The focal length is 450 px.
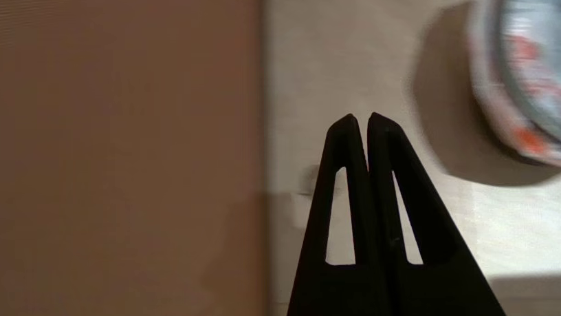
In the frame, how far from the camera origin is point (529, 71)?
0.385 metres

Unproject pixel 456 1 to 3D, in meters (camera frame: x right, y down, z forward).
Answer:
(0.278, -0.247, 0.678)

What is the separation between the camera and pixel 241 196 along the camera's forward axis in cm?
67.3

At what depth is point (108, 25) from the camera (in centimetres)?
38.6

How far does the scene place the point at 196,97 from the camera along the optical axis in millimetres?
552

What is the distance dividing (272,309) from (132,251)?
1.218ft

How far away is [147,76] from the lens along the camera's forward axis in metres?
0.445

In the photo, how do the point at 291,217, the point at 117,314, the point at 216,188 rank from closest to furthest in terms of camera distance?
the point at 117,314
the point at 216,188
the point at 291,217

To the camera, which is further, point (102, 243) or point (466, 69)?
point (466, 69)

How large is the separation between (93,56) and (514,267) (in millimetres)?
620

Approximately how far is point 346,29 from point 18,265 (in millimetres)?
582

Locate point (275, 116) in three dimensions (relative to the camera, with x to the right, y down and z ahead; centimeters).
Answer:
(-0.8, -6.8, 74.1)

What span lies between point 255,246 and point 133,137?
342 mm

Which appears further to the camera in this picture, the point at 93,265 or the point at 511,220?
the point at 511,220

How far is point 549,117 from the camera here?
0.377 m

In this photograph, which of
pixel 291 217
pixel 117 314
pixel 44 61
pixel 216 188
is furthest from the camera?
pixel 291 217

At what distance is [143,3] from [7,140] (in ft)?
0.712

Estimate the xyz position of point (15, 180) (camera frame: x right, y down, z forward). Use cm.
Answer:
(-15.8, 1.4, 28.3)

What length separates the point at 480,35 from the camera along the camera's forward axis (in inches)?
15.37

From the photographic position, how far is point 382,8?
709mm

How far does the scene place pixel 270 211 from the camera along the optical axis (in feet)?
2.389

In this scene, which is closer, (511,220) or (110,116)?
(110,116)

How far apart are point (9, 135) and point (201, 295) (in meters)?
0.314
